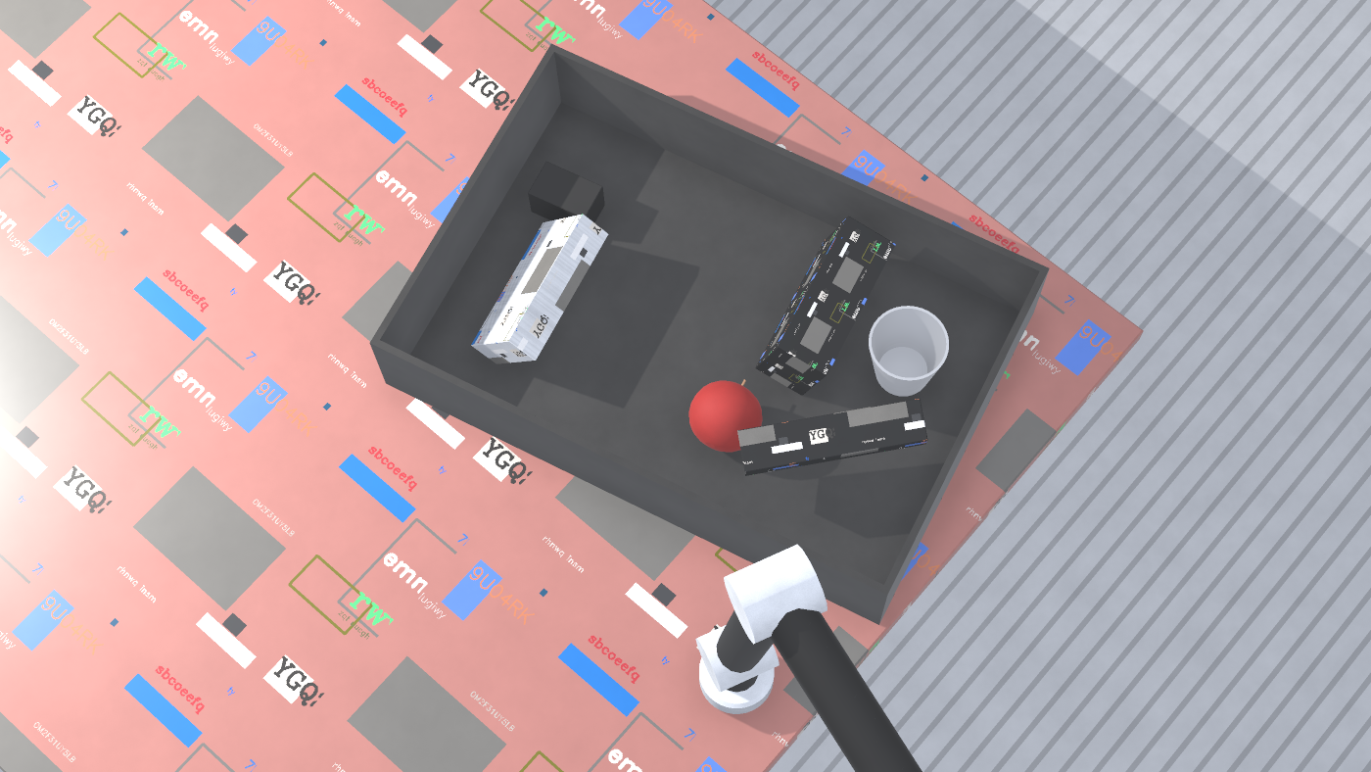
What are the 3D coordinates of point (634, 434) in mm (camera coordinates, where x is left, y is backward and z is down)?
(56, -2351, 53)

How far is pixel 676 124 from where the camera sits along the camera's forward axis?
2.400 meters

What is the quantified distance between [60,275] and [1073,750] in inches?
56.13

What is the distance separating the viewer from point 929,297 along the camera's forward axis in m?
2.403

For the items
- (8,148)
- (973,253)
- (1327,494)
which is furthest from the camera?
(1327,494)

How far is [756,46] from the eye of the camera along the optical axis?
252.2 cm

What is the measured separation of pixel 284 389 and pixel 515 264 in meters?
0.291

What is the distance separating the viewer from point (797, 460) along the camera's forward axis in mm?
2238

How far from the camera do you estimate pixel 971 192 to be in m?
3.150

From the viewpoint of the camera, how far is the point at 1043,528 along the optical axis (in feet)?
9.739

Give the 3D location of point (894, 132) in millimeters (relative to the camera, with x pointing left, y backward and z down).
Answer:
(-308, -3186, -373)

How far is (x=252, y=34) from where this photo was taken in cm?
253.6

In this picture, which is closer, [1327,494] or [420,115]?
[420,115]

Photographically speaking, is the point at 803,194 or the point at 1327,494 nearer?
the point at 803,194

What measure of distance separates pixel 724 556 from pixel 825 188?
41.7 centimetres

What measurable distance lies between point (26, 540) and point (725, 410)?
0.763 meters

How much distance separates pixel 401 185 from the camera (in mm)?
2464

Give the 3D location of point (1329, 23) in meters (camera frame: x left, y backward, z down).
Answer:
(-0.966, -3.242, -0.544)

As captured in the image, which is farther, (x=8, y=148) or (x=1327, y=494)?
(x=1327, y=494)

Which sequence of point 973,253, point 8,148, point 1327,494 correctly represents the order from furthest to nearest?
point 1327,494
point 8,148
point 973,253

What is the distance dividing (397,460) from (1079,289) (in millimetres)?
778

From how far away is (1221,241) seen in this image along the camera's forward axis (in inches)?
122.73

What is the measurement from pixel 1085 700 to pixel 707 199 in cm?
91.9
